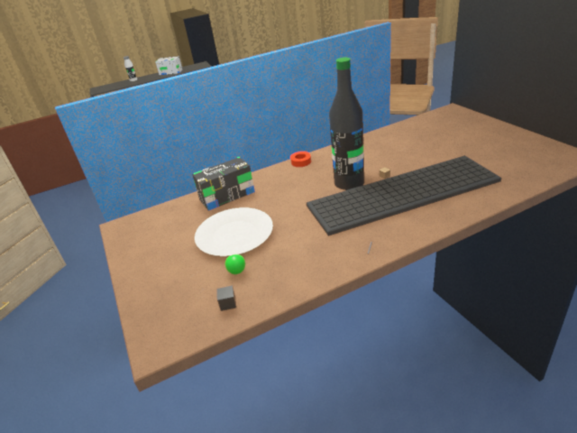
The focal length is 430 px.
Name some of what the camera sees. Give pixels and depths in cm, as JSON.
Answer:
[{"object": "plate", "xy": [233, 231], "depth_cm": 96.2}, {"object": "bottle", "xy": [346, 132], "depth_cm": 96.4}, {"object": "box", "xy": [224, 183], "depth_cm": 104.0}, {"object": "keyboard", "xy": [399, 194], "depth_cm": 98.2}]

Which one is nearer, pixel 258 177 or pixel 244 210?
pixel 244 210

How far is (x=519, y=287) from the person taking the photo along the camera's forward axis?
1.42m

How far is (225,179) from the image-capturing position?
3.405 ft

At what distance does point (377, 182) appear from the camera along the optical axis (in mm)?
1034

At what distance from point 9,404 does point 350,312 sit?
4.611 feet

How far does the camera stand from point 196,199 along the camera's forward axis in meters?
1.10

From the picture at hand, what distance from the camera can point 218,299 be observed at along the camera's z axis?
0.76 metres

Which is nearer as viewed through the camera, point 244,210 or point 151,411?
point 244,210

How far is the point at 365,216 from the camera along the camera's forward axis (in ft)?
3.05

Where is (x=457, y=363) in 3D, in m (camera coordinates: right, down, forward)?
(0.623, 0.543, 1.591)

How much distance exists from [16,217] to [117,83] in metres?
0.96

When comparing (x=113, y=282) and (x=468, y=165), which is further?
(x=468, y=165)

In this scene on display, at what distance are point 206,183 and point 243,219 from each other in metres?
0.13

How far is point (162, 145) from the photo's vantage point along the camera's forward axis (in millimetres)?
1401

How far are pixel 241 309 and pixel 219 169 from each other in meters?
0.41

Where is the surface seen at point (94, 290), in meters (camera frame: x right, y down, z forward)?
(-0.982, 0.376, 2.181)

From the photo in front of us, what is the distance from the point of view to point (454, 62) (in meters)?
1.34
